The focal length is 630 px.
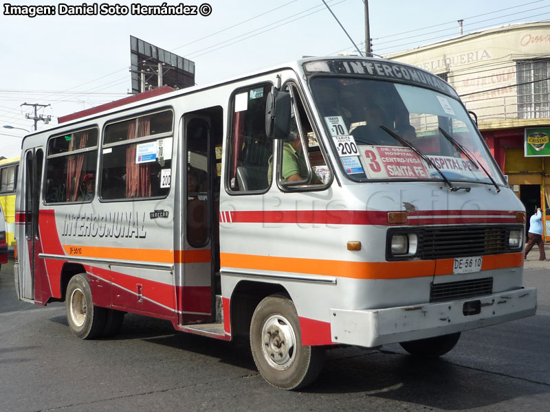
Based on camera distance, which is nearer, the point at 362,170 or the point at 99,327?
the point at 362,170

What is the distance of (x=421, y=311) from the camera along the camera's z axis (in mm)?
4570

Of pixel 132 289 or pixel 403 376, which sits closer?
pixel 403 376

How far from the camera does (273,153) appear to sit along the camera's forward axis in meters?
5.30

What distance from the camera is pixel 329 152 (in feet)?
15.9

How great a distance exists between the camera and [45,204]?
883cm

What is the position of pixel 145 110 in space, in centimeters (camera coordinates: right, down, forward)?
(-145, -107, 704)

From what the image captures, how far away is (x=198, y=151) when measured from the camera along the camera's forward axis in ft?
21.4

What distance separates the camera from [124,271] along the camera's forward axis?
7.19 metres

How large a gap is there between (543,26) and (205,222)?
20479 mm

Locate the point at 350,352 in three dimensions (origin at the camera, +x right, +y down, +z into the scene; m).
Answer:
(0.80, 1.55, 6.62)

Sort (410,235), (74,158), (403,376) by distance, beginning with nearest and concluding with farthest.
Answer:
(410,235) < (403,376) < (74,158)

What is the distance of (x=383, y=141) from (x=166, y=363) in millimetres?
3194

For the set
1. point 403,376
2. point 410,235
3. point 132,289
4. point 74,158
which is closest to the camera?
point 410,235

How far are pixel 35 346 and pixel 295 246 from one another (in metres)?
4.06

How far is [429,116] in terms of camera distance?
569 cm

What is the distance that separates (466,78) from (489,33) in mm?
1819

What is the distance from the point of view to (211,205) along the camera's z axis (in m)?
6.51

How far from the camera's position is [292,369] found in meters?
5.07

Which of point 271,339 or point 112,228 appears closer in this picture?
point 271,339

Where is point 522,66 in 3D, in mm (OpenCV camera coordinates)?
(9126, -5127, 23156)

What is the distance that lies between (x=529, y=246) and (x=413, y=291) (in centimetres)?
1360

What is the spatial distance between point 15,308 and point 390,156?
804 cm
